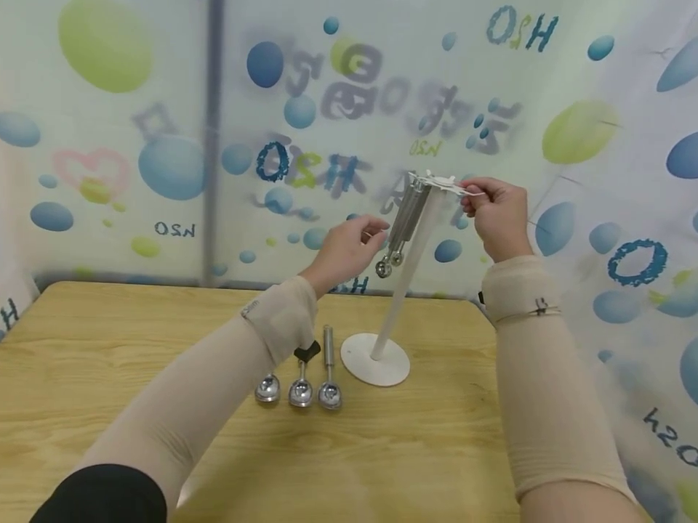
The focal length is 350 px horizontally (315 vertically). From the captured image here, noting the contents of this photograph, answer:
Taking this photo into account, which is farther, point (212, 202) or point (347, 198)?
point (347, 198)

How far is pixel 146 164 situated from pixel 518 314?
628 mm

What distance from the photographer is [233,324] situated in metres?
0.35

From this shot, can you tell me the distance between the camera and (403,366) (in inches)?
26.90

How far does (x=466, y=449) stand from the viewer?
0.56 metres

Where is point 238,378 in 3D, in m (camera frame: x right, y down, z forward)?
(-0.108, 0.128, 0.330)

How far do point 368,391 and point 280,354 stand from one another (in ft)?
1.01

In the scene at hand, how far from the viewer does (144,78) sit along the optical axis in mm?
506

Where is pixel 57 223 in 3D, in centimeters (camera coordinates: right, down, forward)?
(-55.4, -8.1, 60.4)

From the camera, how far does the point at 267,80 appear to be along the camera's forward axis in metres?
0.55

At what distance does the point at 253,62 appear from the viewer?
0.52m

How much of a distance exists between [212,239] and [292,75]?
373 millimetres

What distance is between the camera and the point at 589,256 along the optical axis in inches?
26.08

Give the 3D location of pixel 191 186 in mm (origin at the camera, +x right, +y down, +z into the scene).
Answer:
(-293, -155, 616)

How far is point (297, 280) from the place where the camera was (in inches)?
15.24

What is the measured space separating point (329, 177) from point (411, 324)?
1.357 feet

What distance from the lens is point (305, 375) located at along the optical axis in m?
0.60

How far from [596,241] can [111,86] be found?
2.808 feet

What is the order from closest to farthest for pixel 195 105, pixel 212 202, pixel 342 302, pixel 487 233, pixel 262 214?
1. pixel 487 233
2. pixel 195 105
3. pixel 212 202
4. pixel 262 214
5. pixel 342 302

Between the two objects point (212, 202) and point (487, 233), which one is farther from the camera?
point (212, 202)

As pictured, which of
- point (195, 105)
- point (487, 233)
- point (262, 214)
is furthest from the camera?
point (262, 214)

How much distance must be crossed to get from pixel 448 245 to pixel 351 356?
38.4 cm
